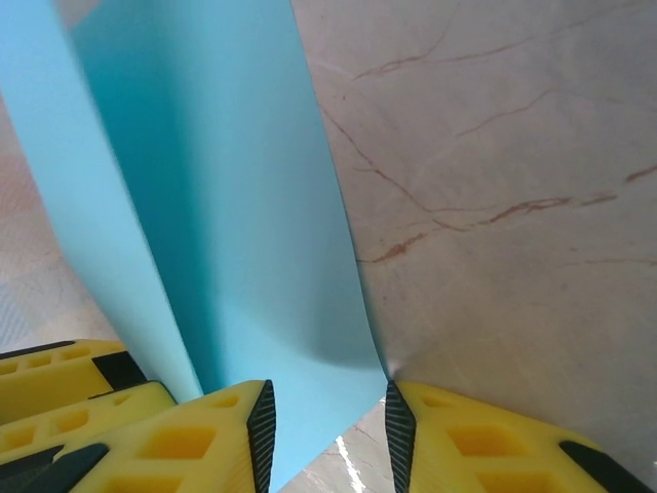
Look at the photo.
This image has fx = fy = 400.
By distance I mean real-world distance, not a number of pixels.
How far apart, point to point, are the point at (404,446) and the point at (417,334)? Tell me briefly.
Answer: Estimated: 2 centimeters.
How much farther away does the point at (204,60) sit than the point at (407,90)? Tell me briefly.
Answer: Close to 2 centimeters.
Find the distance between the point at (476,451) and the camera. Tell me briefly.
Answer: The point at (476,451) sits about 7 centimeters away.
